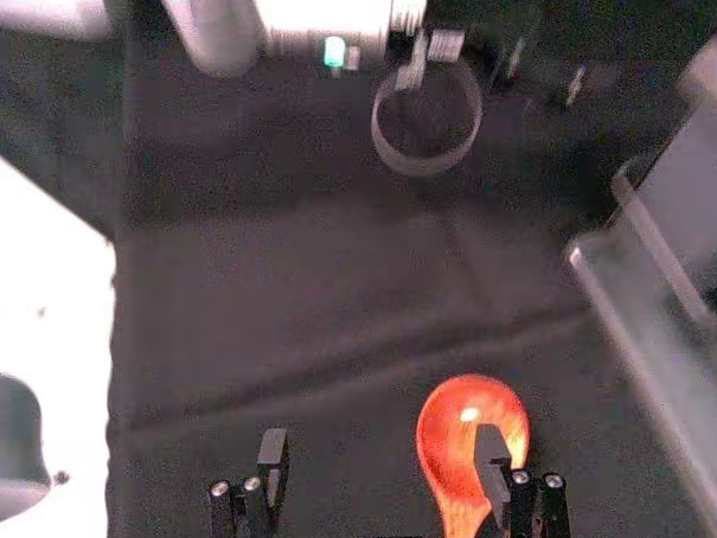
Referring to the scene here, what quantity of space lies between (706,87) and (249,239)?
0.30 metres

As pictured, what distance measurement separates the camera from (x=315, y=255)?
1.176ft

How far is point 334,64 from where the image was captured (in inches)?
12.98

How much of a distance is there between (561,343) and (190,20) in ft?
1.03

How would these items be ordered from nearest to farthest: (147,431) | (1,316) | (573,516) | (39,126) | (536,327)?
(573,516) → (147,431) → (536,327) → (1,316) → (39,126)

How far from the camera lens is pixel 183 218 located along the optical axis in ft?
1.26

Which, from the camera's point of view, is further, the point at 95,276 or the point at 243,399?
the point at 95,276

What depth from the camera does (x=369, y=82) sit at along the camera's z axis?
0.46 meters

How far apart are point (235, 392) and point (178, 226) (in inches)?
5.98

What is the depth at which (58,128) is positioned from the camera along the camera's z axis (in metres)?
0.45

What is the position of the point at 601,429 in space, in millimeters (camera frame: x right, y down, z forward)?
(147, 97, 283)

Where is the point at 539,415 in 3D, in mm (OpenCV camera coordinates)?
(112, 91, 290)

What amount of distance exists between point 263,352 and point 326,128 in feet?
0.71

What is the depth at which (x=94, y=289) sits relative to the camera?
354 millimetres

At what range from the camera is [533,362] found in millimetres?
308

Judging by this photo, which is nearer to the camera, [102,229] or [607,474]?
[607,474]

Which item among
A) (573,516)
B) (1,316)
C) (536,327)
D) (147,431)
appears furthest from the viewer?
(1,316)

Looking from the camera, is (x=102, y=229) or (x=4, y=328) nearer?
(x=4, y=328)

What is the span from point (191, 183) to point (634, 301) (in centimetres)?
35.6

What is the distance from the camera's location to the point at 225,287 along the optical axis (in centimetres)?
34.8

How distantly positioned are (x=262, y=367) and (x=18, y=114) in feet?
1.28

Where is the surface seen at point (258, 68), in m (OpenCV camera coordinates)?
(-0.102, -0.206, 0.474)

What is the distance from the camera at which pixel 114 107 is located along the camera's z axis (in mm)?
460
